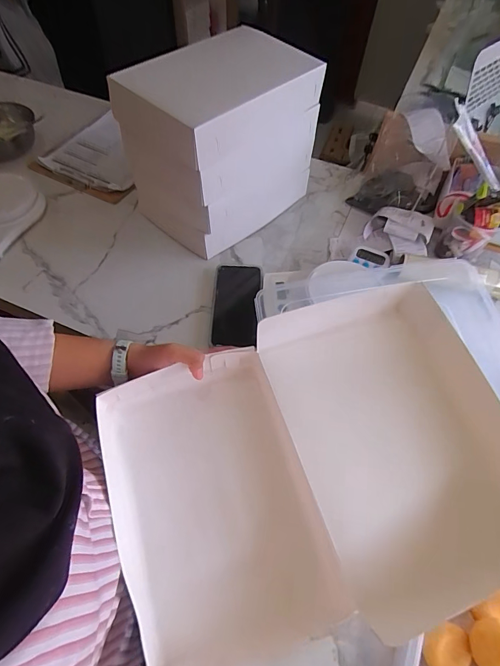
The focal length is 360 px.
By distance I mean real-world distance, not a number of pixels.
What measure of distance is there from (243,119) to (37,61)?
3.365 feet

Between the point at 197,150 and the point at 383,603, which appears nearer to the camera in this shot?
the point at 383,603

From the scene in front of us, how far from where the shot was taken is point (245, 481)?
43.0 centimetres

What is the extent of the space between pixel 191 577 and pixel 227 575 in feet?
0.13

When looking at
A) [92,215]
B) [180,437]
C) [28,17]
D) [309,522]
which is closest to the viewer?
[309,522]

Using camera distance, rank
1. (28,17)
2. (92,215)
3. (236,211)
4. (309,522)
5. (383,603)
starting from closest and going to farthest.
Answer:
(383,603)
(309,522)
(236,211)
(92,215)
(28,17)

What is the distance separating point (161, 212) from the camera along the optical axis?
0.64m

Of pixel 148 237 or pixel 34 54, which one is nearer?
pixel 148 237

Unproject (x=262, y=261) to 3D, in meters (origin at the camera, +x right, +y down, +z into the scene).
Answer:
(0.022, -0.126, 0.661)

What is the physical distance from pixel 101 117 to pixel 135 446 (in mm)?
817

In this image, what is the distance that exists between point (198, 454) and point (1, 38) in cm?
123.8

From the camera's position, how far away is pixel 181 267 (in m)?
0.64

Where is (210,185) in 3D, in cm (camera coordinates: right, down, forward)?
(-5.8, -21.3, 54.1)

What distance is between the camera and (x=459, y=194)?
0.61m

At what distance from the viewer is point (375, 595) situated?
32.4 cm

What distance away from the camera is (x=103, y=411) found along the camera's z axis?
40.9 cm

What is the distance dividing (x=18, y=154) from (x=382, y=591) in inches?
38.22

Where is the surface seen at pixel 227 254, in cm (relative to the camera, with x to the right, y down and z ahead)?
(-4.2, -14.0, 66.4)

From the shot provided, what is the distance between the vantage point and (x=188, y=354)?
0.40 meters

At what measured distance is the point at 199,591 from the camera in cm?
36.6

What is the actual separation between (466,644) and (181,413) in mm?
376

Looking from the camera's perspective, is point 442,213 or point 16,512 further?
point 442,213

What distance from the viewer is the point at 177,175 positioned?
53.8 cm
